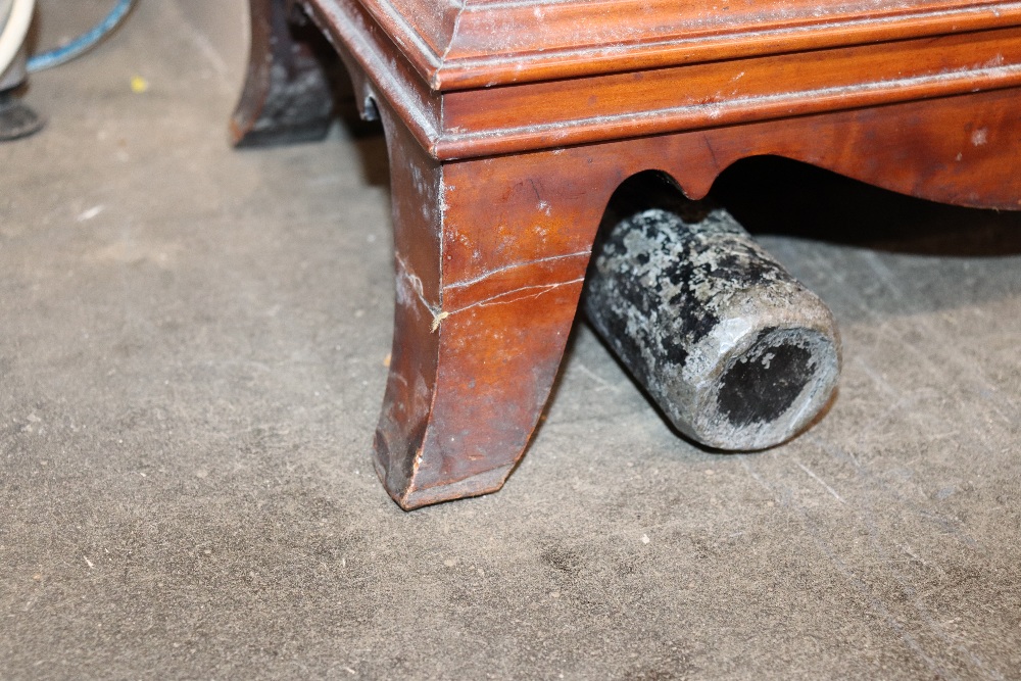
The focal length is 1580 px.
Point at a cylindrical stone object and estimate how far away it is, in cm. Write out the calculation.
Pixel: (713, 329)
Opposite edges: (609, 233), (813, 417)
Apparent span = sqrt((813 - 609)**2 + (417 - 233)**2) = 275 px
True span ~ 10.7 cm
Depth = focal length * true span / apparent span = 1580 * 10.7 / 275 = 61.5 cm
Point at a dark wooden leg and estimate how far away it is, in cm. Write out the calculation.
Pixel: (476, 312)
Opposite edges: (439, 499), (509, 156)
Apparent span = sqrt((509 - 439)**2 + (499 - 156)**2) = 350 px
True span ~ 12.8 cm
Depth = focal length * true span / apparent span = 1580 * 12.8 / 350 = 57.8 cm
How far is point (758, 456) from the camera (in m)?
0.64
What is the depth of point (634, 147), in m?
0.56
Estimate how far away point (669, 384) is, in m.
0.61
